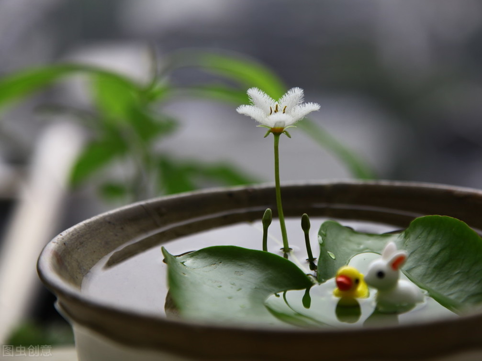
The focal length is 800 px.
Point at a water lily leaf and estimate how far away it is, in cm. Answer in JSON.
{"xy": [428, 260], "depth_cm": 28.7}
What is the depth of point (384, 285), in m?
0.26
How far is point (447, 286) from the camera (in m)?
0.27
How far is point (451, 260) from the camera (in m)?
0.28
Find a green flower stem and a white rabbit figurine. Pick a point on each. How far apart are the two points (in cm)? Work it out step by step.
Green flower stem: pixel (279, 193), depth: about 31.8 cm
White rabbit figurine: pixel (391, 283), depth: about 26.2 cm
Gap in the image plane: about 4.6 cm
Depth gap = 31.8 - 26.2 = 5.6 cm
Straight-line distance = sqrt(gap in the image plane^2 + depth gap^2) = sqrt(4.6^2 + 5.6^2) = 7.2 cm
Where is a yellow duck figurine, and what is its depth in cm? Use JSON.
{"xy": [350, 285], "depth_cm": 26.6}
